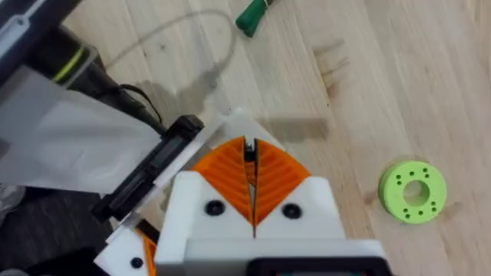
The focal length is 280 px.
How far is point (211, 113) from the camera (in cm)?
40.4
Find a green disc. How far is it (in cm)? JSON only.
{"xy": [415, 210], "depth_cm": 39.2}
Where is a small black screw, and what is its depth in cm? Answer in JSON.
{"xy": [292, 211], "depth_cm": 13.6}
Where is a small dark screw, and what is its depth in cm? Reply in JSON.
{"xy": [136, 261], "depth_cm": 22.8}
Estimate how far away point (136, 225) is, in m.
0.23
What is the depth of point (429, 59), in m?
0.41
